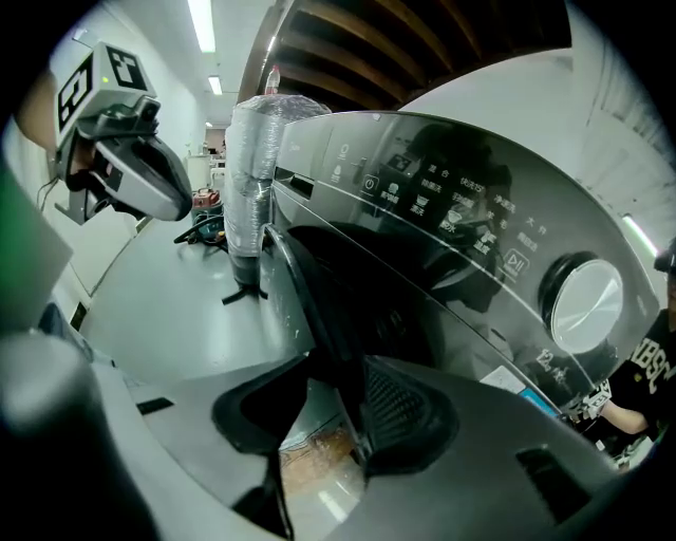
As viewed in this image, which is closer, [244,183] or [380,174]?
[380,174]

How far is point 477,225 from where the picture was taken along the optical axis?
3.37 inches

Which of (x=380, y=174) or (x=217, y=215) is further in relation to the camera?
(x=217, y=215)

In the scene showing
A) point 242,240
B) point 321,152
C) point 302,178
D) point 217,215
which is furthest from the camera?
point 217,215

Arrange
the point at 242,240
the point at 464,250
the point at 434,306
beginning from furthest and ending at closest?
the point at 242,240 > the point at 434,306 > the point at 464,250

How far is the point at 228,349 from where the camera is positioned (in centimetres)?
64.1

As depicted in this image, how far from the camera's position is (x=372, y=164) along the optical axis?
0.130m

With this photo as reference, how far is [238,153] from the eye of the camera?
1.911 ft

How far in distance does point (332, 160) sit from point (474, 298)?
0.200m

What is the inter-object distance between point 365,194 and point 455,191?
0.260 ft

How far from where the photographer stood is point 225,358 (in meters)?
0.603

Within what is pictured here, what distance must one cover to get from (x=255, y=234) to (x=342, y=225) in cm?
76.0

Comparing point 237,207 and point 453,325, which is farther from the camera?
point 237,207

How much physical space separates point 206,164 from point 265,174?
4252 mm

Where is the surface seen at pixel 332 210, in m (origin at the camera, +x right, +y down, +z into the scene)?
(-0.007, -0.078, 0.183)

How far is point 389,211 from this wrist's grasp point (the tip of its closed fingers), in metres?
0.123

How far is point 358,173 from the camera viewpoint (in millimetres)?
143

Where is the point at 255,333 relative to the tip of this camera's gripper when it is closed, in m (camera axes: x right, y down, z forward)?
(-0.423, 0.247, 0.639)

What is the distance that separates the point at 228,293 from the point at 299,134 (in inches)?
38.44

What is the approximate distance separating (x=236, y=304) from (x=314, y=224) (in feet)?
2.863

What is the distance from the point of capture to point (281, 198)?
28.3cm

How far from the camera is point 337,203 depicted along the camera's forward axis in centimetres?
17.4

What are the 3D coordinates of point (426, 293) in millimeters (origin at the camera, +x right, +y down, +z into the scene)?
(75, 15, 125)

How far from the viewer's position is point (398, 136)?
106 mm

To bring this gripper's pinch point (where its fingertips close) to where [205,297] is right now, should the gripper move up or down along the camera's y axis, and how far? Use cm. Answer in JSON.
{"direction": "down", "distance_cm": 8.1}

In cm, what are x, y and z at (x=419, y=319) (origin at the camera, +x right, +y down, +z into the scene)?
(7.5, 4.1, 13.4)

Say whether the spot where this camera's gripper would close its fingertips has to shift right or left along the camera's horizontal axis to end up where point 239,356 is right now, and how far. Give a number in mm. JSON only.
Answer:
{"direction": "left", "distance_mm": 458}
